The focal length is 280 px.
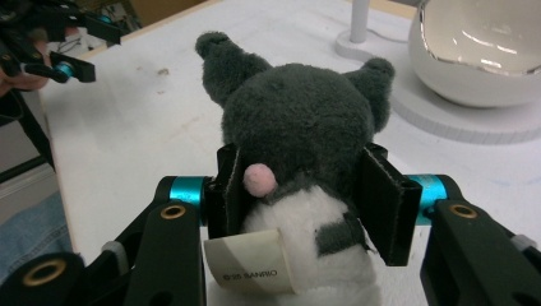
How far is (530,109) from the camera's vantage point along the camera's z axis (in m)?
0.25

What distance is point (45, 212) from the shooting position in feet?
1.21

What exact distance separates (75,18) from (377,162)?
1.318 ft

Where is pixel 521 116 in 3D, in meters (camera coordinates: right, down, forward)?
(0.222, -0.032, 0.244)

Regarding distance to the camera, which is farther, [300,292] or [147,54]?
[147,54]

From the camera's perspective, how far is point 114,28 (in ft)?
1.12

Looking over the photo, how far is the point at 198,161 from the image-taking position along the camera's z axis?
28.3 cm

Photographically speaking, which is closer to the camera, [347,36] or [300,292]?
[300,292]

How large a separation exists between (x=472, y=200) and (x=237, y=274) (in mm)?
214

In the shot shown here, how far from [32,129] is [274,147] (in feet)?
1.70

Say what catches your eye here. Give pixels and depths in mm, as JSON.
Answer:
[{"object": "bowl", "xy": [479, 52], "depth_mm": 275}, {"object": "plush toy", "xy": [296, 121], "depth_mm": 77}, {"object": "printed paper tag", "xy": [248, 262], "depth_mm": 70}]

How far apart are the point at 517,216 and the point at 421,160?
7.4 cm

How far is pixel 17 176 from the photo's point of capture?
128.5 cm

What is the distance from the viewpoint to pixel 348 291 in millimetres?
72

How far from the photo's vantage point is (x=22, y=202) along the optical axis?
1177 millimetres

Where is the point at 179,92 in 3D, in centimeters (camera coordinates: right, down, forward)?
(-12.4, -8.2, 37.7)

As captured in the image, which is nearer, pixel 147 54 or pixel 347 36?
pixel 347 36

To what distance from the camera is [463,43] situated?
0.28m
